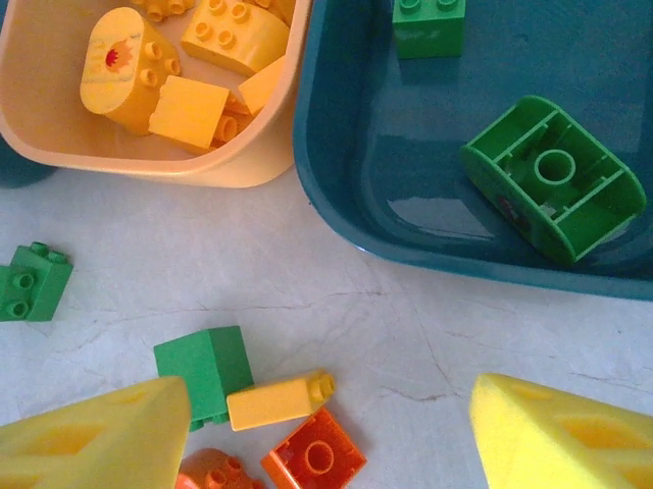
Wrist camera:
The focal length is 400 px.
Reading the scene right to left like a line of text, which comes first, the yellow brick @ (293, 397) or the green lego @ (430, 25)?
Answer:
the green lego
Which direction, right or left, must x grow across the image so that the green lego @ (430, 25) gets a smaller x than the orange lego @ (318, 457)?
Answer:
left
